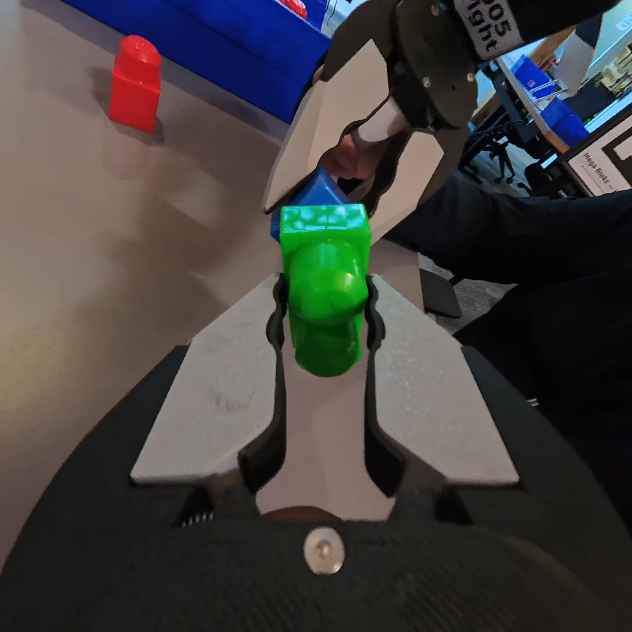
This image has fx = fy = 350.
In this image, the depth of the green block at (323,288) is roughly 11.1 cm.
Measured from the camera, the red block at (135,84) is 25.8 cm away.
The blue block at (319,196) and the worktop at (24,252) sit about 17.5 cm from each other.
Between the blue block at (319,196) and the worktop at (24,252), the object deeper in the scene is the worktop.
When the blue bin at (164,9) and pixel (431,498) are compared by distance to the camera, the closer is pixel (431,498).
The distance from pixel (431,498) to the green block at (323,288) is 6.6 cm.
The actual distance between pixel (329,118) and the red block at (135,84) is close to 19.0 cm.
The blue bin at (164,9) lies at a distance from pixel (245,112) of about 10.5 cm.
